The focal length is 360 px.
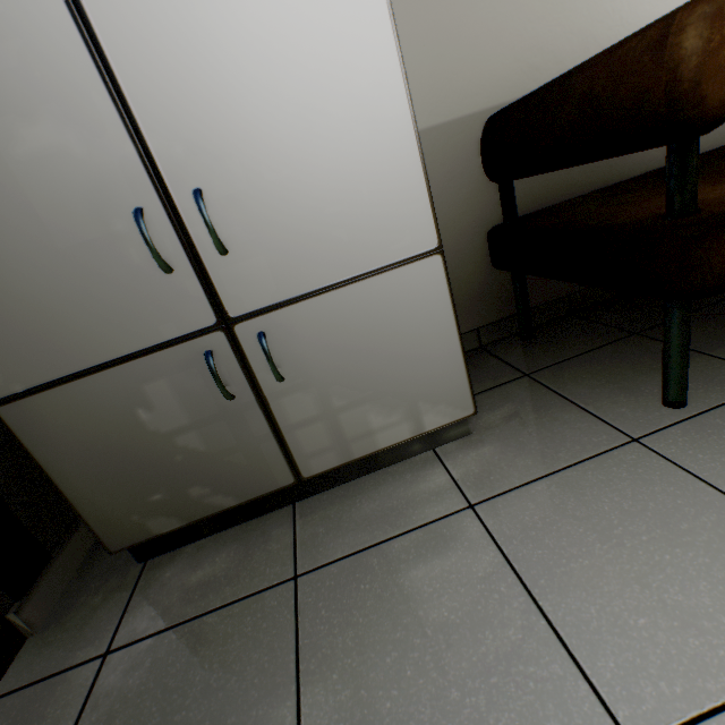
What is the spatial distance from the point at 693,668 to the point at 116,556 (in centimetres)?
152

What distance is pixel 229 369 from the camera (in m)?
0.97

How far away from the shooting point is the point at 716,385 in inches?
43.6

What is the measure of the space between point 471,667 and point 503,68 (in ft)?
6.36

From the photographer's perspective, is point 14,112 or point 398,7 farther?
point 398,7

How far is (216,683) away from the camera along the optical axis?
77cm

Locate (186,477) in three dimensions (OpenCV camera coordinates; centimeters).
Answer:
(-51, 33, 105)

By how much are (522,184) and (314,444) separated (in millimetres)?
1452

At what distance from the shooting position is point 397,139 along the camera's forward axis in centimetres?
86

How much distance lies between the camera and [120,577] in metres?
1.14

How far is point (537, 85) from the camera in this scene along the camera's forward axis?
1.50 meters

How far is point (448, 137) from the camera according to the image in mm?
1496

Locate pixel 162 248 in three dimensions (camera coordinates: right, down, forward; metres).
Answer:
(-0.47, -0.26, 0.84)

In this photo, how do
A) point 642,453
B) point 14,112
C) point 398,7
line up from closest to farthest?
point 14,112 → point 642,453 → point 398,7

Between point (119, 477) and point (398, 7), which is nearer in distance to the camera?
point (119, 477)

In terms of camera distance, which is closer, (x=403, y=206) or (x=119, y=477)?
(x=403, y=206)

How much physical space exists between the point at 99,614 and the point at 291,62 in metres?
1.50

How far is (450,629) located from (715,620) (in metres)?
0.45

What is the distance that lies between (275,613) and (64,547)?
863mm

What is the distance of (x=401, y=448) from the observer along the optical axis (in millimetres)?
1214

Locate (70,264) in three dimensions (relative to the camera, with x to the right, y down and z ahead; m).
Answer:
(-0.66, -0.22, 0.82)

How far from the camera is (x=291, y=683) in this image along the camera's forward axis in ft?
2.39

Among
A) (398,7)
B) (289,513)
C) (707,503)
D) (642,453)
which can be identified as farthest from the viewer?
(398,7)
